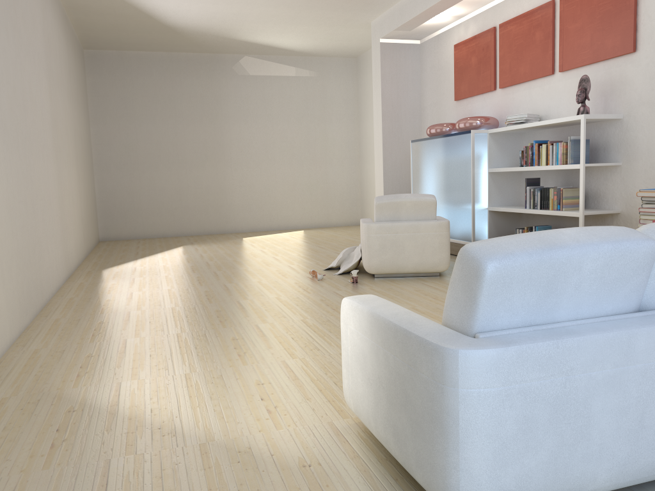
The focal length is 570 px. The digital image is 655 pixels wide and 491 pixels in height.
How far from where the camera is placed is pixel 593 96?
5800mm

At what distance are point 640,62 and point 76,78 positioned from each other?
25.7 ft

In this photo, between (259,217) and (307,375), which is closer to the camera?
(307,375)

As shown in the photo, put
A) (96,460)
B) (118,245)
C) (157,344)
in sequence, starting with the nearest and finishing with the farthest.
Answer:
(96,460)
(157,344)
(118,245)

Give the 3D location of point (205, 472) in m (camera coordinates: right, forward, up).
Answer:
(-0.44, 2.05, -0.82)

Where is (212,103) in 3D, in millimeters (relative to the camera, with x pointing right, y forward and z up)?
(-2288, 11305, 2824)

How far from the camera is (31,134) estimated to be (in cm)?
501

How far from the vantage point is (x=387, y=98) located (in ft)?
30.2

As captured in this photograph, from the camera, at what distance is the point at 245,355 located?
3415 mm

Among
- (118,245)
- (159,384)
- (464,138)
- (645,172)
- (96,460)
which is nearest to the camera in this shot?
(96,460)

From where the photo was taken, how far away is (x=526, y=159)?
629cm

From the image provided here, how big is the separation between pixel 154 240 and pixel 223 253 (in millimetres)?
2884

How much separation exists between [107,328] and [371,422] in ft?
9.09

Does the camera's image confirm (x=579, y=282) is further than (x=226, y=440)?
No

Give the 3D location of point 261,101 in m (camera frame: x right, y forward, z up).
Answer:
(-1.35, 11.59, 2.93)

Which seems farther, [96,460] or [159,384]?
[159,384]

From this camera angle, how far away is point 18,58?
4.70 metres

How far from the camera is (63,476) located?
81.1 inches

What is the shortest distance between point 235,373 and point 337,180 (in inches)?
370

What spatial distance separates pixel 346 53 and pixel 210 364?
961 centimetres

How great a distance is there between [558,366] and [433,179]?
634 cm

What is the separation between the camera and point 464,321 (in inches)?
66.8

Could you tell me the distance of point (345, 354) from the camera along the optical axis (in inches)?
91.8
